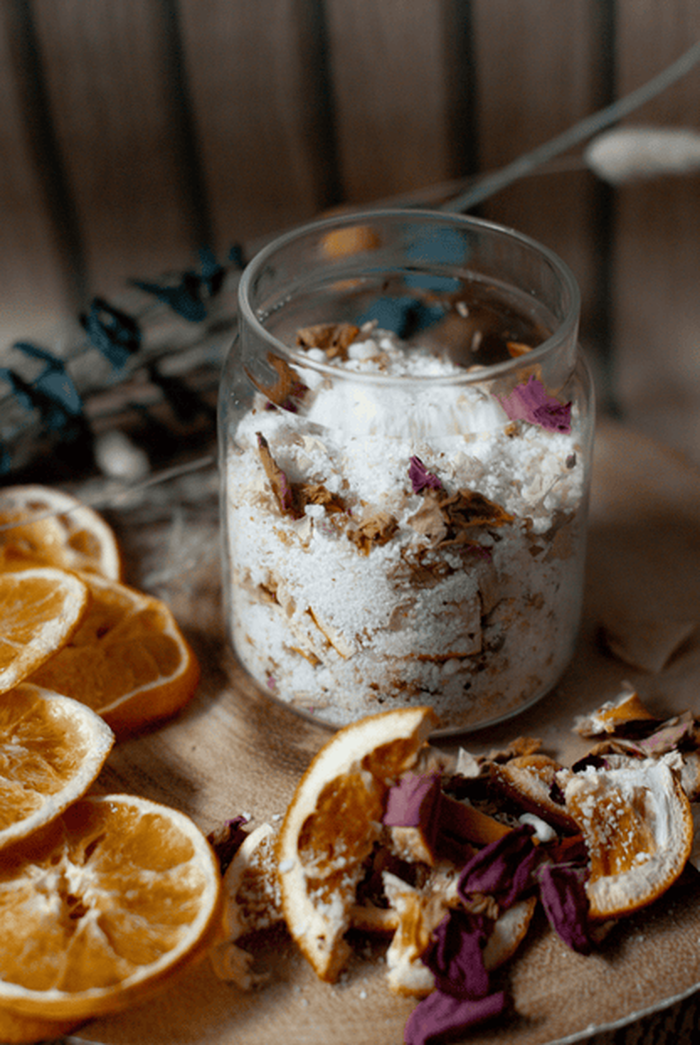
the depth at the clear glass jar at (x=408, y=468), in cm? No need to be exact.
35

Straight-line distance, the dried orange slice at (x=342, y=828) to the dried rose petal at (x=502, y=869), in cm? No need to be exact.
4

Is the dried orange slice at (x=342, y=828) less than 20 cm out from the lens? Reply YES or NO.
NO

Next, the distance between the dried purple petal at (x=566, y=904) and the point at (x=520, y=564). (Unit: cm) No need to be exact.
8

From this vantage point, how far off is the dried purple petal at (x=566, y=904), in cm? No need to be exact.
34

